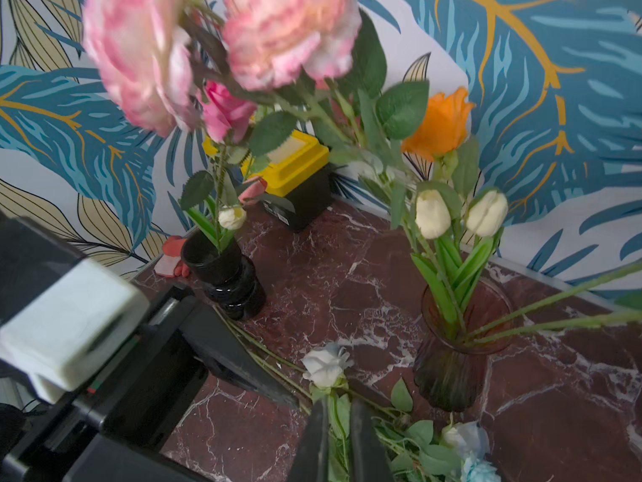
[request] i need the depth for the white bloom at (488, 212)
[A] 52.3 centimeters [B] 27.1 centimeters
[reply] [B] 27.1 centimeters
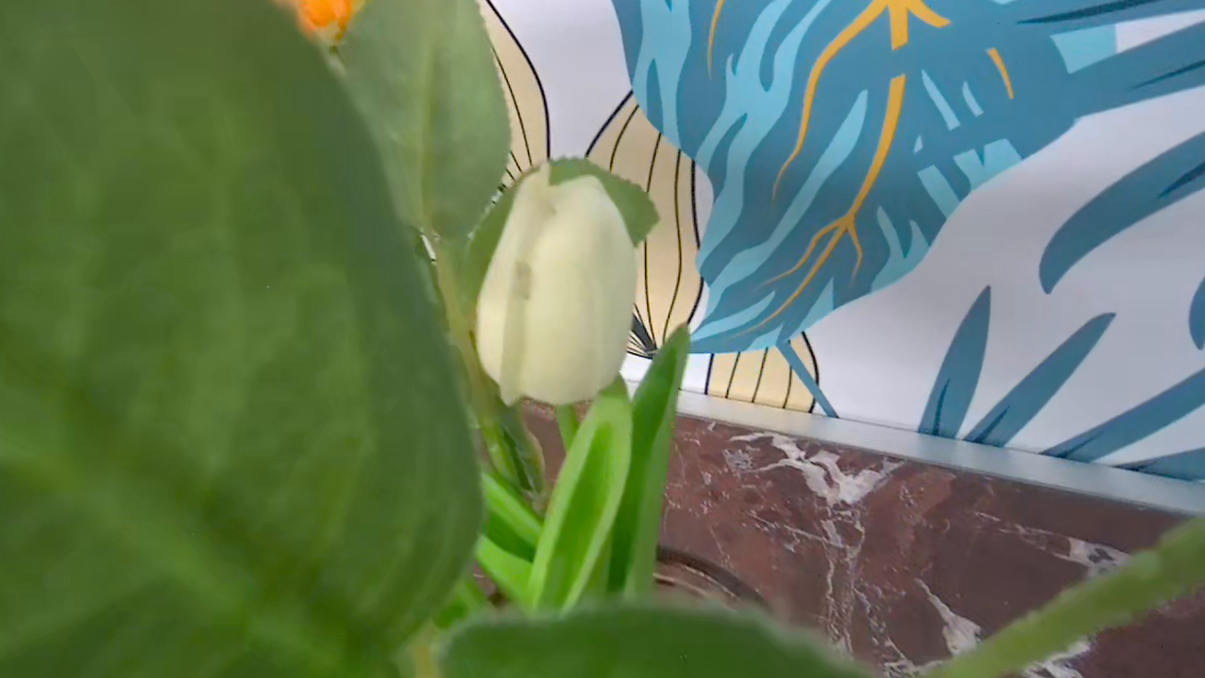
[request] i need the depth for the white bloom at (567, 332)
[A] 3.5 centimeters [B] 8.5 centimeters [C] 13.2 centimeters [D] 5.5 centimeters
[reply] [C] 13.2 centimeters
